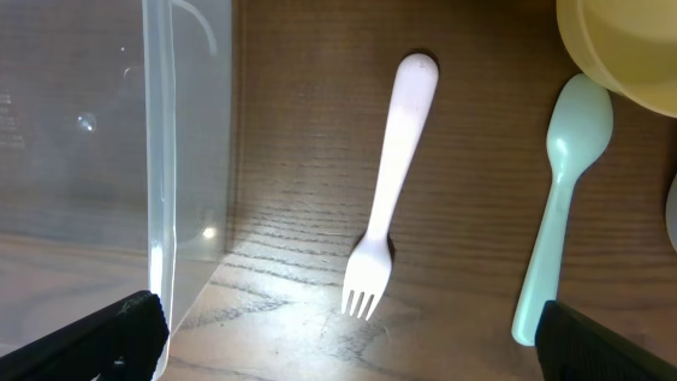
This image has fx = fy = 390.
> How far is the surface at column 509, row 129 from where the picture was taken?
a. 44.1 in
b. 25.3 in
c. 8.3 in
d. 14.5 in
c
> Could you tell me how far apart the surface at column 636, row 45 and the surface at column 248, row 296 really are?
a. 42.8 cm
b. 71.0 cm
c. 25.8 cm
c
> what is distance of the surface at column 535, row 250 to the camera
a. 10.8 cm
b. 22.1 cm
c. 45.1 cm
b
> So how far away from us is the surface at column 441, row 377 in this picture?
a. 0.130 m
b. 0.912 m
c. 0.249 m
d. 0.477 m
c
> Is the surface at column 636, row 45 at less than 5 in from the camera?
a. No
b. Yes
a
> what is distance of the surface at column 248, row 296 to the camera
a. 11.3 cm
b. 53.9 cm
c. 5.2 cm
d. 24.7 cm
d
